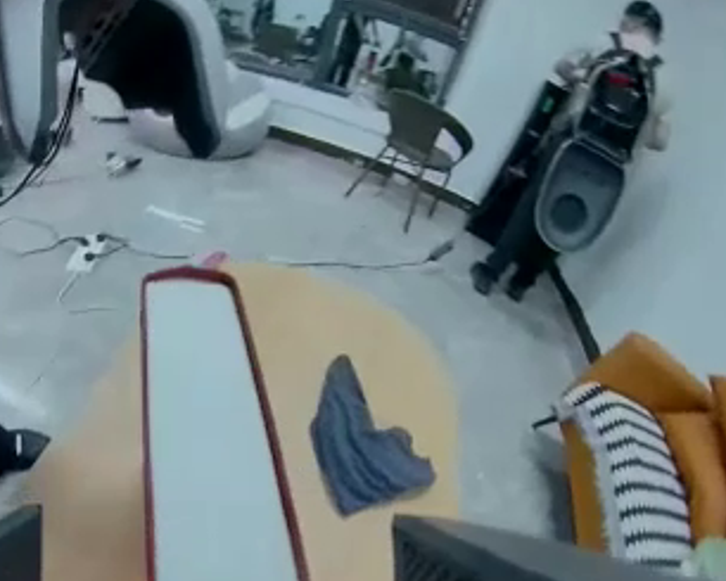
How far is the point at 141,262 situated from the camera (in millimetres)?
1120

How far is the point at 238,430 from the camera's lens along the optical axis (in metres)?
0.13

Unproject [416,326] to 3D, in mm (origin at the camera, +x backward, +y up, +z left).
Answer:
(-1510, -138, -215)

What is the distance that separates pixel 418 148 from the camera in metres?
1.99

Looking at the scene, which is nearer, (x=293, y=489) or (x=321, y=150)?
(x=293, y=489)

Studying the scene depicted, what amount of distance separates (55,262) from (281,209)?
1.09 metres

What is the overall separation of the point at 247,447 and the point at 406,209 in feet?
7.67

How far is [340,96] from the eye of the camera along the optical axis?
2.48 meters

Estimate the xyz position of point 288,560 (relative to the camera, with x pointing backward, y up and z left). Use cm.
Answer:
(-10.5, -9.4, 1.9)

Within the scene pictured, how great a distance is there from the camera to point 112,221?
1.22 metres

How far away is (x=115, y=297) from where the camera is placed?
95.6 centimetres

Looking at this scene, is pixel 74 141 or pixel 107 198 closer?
pixel 107 198

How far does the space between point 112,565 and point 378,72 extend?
9.983 feet

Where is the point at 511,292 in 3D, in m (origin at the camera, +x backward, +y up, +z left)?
(-2.097, 0.000, -0.818)

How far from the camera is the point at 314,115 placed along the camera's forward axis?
7.982 feet

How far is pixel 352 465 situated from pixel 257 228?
52.68 inches

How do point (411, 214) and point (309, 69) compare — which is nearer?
point (411, 214)

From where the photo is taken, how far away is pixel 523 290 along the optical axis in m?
2.09

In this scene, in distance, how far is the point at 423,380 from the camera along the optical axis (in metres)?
0.61

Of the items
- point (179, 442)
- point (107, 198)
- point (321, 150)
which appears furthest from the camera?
point (321, 150)

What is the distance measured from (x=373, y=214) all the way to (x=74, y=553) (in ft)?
6.80

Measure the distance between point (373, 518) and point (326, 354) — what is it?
0.25 meters

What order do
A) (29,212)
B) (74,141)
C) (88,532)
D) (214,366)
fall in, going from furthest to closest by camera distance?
1. (74,141)
2. (29,212)
3. (88,532)
4. (214,366)
